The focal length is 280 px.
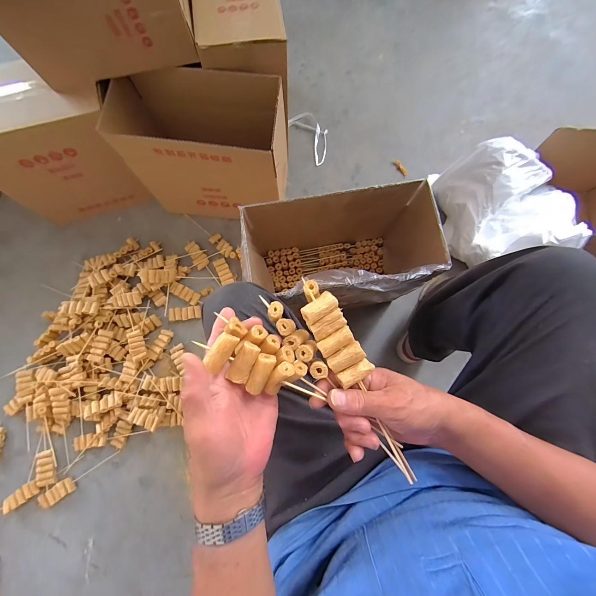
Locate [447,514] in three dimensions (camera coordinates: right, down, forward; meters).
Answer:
(0.139, 0.200, 0.257)

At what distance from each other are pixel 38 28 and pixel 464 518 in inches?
37.26

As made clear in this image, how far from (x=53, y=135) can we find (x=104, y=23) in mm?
266

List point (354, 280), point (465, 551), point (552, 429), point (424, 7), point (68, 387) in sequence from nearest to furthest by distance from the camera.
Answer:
point (465, 551), point (552, 429), point (354, 280), point (68, 387), point (424, 7)

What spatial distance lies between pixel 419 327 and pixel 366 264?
0.759 ft

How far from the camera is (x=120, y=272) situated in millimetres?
822

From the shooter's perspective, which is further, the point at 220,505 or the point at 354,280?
the point at 354,280

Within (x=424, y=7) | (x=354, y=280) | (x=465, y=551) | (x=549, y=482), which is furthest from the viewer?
(x=424, y=7)

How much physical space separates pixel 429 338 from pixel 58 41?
0.97 metres

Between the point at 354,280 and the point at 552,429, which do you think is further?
the point at 354,280

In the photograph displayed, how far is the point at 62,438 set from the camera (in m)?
0.75

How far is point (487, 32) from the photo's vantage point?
3.233 ft

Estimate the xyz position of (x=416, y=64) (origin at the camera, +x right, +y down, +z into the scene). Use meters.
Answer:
(0.454, -0.896, 1.064)

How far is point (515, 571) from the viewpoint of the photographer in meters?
0.21

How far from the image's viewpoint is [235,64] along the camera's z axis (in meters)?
0.60

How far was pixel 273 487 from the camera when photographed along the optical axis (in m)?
0.35

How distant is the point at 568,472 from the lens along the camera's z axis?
0.26m

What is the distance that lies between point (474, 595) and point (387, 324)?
658 mm

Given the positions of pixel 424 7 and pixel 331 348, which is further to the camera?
pixel 424 7

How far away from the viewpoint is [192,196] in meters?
0.79

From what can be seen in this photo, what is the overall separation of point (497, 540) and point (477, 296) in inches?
12.83

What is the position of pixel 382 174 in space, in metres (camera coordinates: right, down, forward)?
(0.282, -0.415, 0.929)

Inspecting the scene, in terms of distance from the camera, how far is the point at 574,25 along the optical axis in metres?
0.96
